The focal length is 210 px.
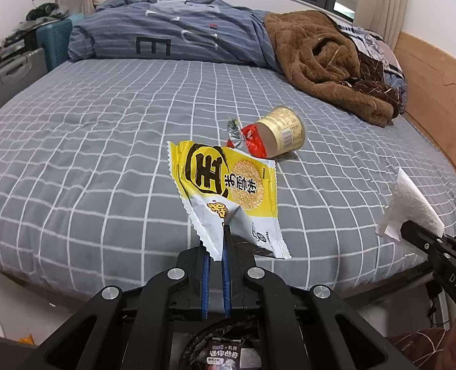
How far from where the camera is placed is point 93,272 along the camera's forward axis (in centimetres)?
19.2

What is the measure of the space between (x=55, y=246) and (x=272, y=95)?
25.91 inches

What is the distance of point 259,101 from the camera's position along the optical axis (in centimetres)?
54.1

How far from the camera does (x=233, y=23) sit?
715 mm

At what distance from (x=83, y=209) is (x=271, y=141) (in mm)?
288

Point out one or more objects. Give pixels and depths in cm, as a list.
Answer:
- yellow snack wrapper [229,192]: 14.8 cm
- bed [79,151]: 28.0 cm

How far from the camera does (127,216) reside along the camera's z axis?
8.67 inches

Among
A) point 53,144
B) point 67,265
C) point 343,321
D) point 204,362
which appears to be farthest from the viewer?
point 204,362

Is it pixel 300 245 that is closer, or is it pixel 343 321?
pixel 343 321

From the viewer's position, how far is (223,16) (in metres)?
0.704

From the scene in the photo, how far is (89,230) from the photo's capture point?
0.201 metres

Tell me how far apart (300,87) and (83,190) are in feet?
2.583

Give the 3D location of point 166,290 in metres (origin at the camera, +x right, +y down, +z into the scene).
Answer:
(-0.021, 0.037, 0.065)

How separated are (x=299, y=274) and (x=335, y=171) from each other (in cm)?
22.8

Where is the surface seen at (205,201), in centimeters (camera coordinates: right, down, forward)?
(-1.3, 1.0, 12.0)

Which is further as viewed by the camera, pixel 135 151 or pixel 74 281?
pixel 135 151

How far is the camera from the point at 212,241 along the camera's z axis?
0.099 meters

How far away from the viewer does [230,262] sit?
8.5 cm
